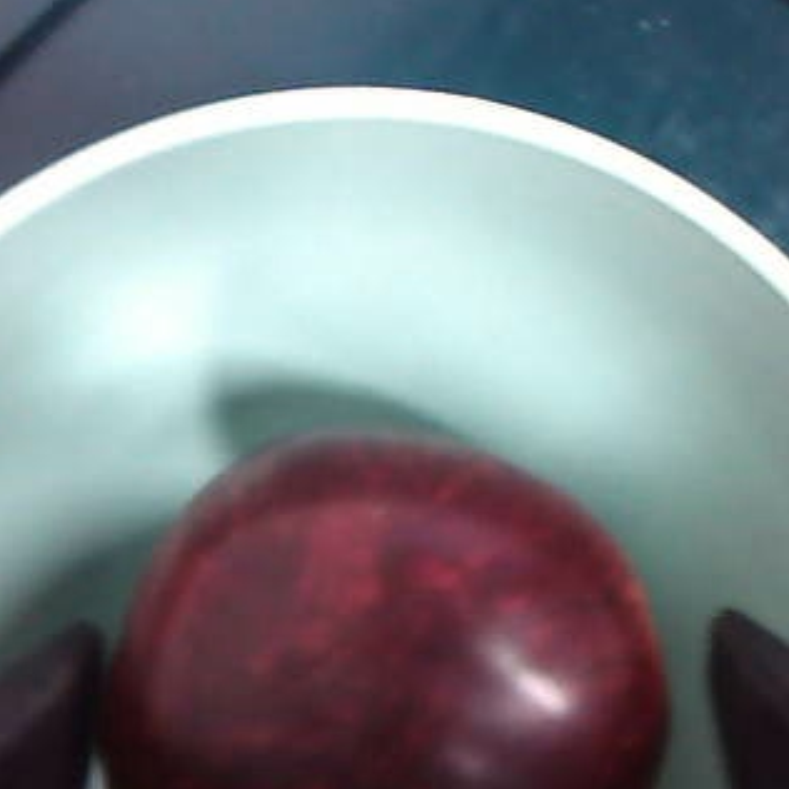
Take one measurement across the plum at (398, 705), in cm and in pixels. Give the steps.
True size: about 5.5 cm
Edges: (103, 705), (667, 705)
Size in the image = 667 - 103 = 564 px
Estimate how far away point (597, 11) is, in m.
0.198
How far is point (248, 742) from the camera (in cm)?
10.0
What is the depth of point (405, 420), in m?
0.167
